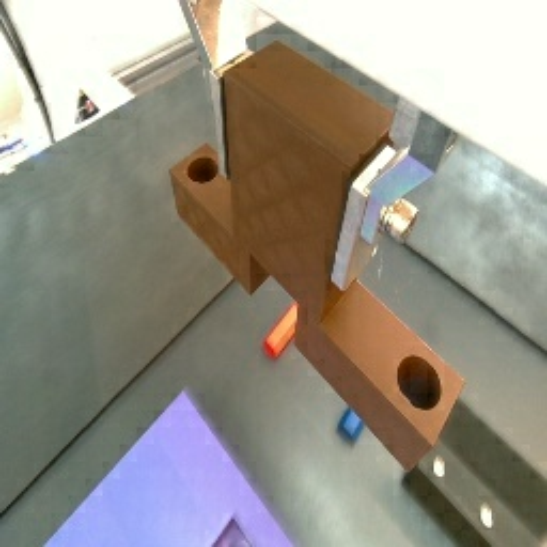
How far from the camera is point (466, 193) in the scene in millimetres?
463

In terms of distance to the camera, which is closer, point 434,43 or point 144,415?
point 434,43

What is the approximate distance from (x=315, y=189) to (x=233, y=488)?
0.780 feet

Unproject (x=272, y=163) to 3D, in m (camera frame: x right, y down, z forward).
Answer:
(0.002, -0.035, 0.138)

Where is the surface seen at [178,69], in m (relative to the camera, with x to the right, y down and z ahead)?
(-0.232, -0.406, 0.871)

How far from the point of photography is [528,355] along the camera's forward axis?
0.420 m

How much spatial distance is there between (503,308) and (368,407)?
381 millimetres

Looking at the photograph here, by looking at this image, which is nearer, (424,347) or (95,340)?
(424,347)

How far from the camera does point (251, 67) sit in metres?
0.138

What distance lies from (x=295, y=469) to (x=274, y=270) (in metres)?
0.237

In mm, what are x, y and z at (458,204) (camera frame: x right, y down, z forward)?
(270, -76, 469)

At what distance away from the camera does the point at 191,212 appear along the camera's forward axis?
0.225 m

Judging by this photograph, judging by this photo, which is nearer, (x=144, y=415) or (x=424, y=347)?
(x=424, y=347)

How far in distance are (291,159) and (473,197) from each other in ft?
1.423

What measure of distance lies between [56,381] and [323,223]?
0.337 meters

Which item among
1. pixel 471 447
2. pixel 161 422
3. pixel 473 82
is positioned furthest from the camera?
pixel 471 447

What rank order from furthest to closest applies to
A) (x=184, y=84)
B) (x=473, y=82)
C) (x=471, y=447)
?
(x=184, y=84)
(x=471, y=447)
(x=473, y=82)

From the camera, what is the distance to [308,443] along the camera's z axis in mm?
365

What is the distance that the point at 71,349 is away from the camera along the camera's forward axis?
352mm

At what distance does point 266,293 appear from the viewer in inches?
18.11

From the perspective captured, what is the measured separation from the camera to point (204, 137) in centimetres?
43.7

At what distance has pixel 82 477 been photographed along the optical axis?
34.3cm

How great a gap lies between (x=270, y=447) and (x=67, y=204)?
0.292m
